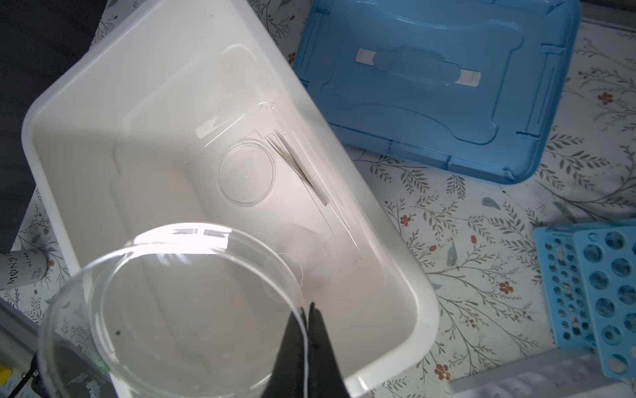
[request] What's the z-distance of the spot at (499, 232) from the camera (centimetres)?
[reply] roughly 28cm
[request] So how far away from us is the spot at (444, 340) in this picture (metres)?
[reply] roughly 0.28m
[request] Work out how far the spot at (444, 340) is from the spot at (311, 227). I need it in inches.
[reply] roughly 9in
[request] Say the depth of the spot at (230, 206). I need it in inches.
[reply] roughly 14in
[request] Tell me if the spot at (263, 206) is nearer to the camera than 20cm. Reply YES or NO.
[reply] NO
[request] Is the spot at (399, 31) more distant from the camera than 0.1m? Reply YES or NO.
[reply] YES
